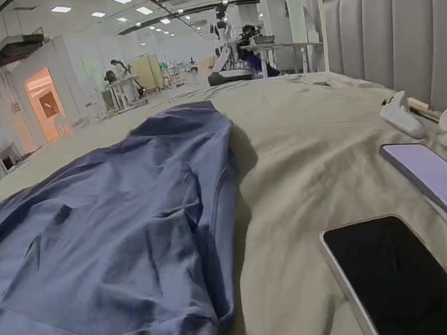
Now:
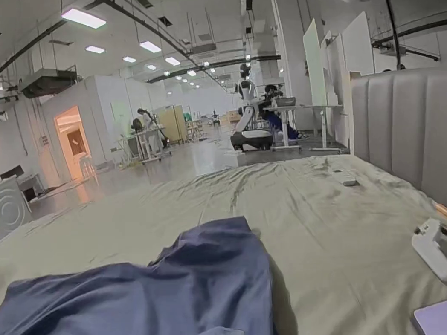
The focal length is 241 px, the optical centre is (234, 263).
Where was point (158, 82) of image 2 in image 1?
[130, 34]
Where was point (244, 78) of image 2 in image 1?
[220, 19]
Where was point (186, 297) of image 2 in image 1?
[149, 154]
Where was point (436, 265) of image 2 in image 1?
[403, 123]
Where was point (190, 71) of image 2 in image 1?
[163, 19]
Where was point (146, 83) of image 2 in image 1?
[118, 35]
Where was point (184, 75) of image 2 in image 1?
[158, 23]
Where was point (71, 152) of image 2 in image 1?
[44, 115]
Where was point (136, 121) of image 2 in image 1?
[109, 73]
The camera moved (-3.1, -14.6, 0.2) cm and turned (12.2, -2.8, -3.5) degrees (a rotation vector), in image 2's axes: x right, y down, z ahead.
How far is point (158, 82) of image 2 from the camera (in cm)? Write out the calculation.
Same point in image 1: (130, 34)
Lens distortion: too large to triangulate
Depth by eye ≈ 579.5 cm
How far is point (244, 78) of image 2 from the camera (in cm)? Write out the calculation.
Same point in image 1: (220, 19)
Lens distortion: too large to triangulate
Depth by eye ≈ 322.9 cm
